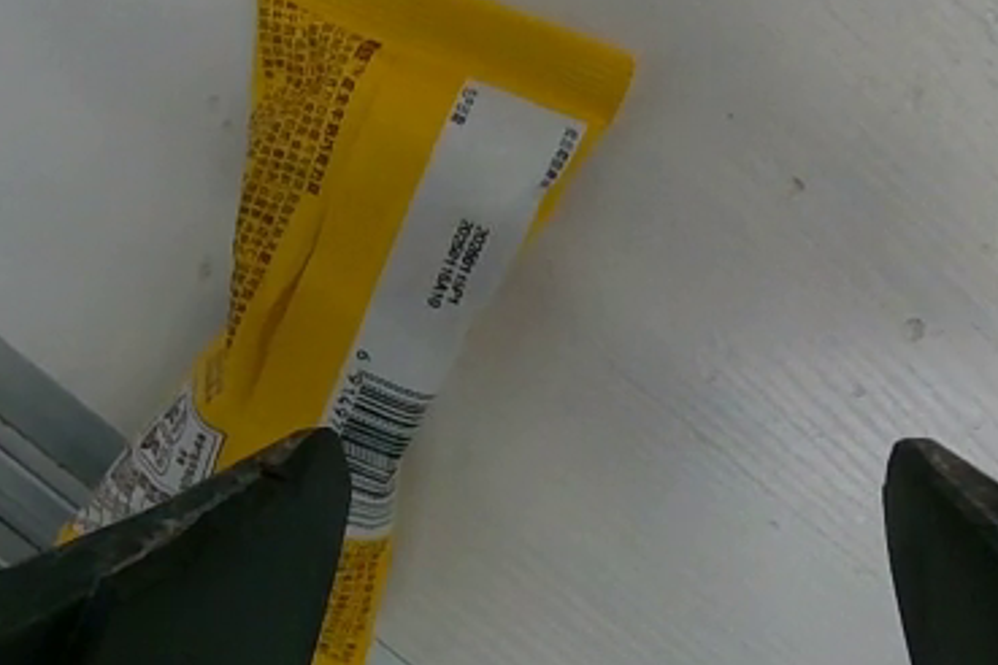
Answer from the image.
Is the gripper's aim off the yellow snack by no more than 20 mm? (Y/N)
N

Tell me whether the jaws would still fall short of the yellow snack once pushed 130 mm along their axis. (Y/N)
N

